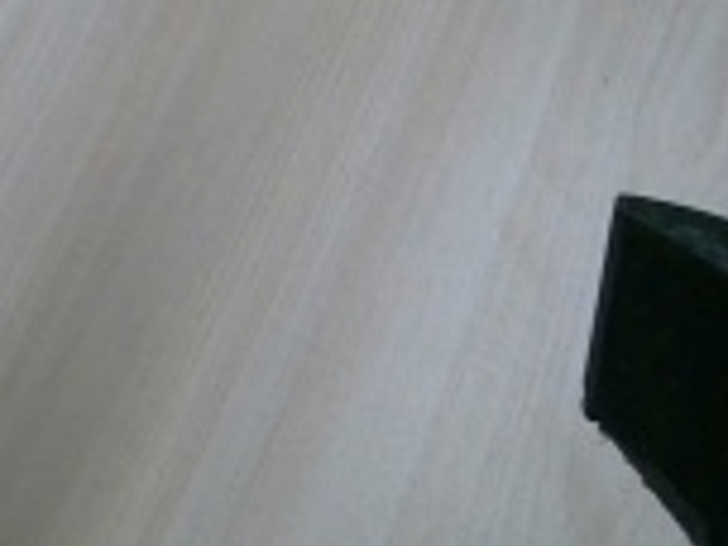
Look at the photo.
Query: Checking: how far is the point at x=500, y=102 from my camera right now (centimetres)? Number only.
Result: 25.1
Query: Checking: how far is the point at x=31, y=500 from my camera right now (centimetres)? Number only.
Result: 20.1
Query: Checking: how far is the point at x=122, y=7 from my camera right now (centimetres)? Number only.
Result: 22.8
Query: Checking: how far is the point at x=711, y=486 from my camera right now (centimetres)? Number only.
Result: 9.2
Query: Checking: how far is the point at x=74, y=31 from my camera right now (centimetres)? Number only.
Result: 22.4
Query: Checking: how far is the point at x=98, y=390 from my camera right now (centimetres)? Number only.
Result: 20.9
Query: Estimate depth: the point at x=31, y=74. I need it in centimetres. Number only.
Result: 21.9
Query: how far between the point at x=711, y=486 and the point at x=74, y=31
I need it in centimetres. Number only.
Result: 17.5
